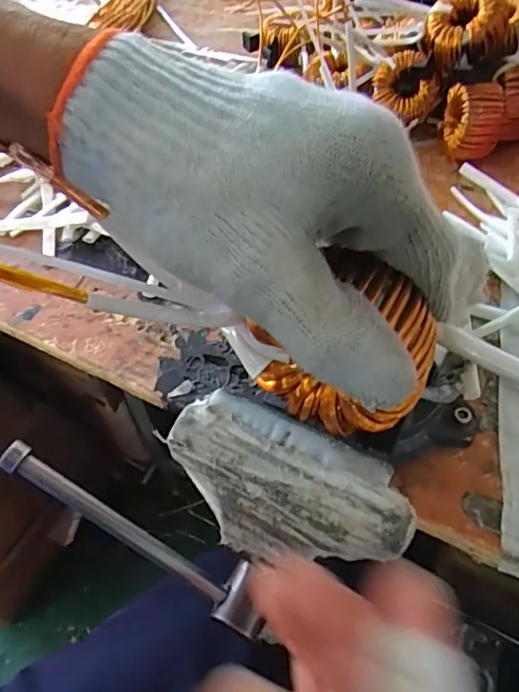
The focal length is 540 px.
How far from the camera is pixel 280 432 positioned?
22.6 centimetres

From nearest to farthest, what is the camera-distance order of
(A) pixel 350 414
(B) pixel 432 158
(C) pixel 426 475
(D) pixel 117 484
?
1. (A) pixel 350 414
2. (C) pixel 426 475
3. (B) pixel 432 158
4. (D) pixel 117 484

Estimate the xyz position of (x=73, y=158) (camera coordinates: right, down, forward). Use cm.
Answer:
(-6.0, -6.0, 17.3)

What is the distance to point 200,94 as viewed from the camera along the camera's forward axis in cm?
16.4

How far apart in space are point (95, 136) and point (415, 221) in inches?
4.13

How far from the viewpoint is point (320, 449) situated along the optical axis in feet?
0.721

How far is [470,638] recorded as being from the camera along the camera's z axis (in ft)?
3.283

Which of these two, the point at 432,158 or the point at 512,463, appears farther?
the point at 432,158

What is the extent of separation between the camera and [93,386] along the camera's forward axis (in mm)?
867

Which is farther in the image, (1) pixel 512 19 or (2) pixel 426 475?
(1) pixel 512 19

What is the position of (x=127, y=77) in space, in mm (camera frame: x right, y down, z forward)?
(-40, -80, 160)

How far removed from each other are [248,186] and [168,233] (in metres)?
0.029

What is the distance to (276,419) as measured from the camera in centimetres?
22.8

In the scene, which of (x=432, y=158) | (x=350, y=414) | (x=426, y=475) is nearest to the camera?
(x=350, y=414)

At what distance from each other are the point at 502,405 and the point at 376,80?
0.375 m

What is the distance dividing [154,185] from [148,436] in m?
0.955

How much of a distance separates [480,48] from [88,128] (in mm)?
483

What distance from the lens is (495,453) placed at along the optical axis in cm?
35.5

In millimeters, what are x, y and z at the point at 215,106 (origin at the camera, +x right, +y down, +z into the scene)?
(-13, -73, 163)

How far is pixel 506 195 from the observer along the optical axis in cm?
49.6

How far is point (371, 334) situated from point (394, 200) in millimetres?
43

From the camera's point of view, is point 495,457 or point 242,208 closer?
point 242,208

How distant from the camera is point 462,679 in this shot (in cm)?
13.8
